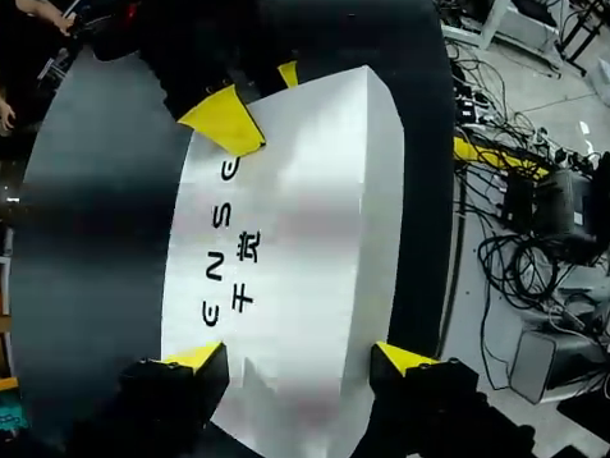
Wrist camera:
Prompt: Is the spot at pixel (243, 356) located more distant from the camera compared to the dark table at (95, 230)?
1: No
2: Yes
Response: 1

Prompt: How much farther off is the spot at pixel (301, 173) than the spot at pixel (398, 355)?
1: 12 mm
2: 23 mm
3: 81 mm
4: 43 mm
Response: 2

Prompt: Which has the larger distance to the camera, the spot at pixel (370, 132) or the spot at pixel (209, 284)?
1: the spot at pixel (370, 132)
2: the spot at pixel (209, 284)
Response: 2

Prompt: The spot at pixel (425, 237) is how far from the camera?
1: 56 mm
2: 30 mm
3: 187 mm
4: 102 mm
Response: 3

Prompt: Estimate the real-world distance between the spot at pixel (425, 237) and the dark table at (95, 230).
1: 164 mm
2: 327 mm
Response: 2

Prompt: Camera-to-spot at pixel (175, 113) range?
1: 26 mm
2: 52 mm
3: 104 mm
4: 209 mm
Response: 3

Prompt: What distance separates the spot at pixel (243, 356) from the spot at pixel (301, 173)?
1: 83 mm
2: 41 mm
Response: 1

